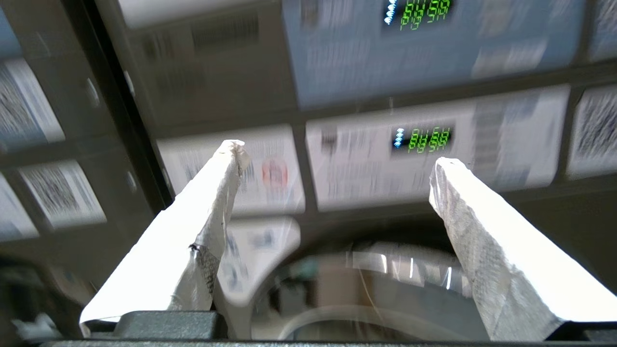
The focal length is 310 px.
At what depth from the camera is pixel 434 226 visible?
0.409 m

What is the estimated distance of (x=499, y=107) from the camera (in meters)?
0.340

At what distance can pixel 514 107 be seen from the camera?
33.8 centimetres

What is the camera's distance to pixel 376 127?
0.362m

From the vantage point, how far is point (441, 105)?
1.132 ft

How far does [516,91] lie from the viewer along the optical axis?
331mm

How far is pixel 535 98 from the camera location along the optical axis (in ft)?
1.089
